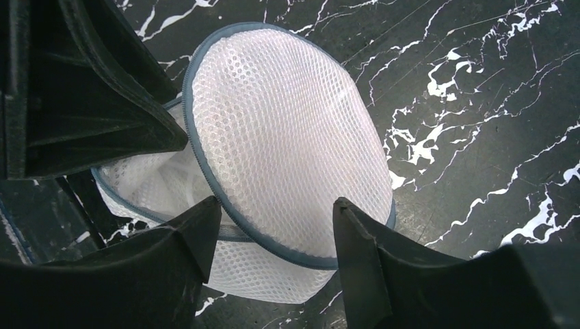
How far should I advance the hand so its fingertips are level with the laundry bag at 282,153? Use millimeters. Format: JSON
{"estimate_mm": 28}
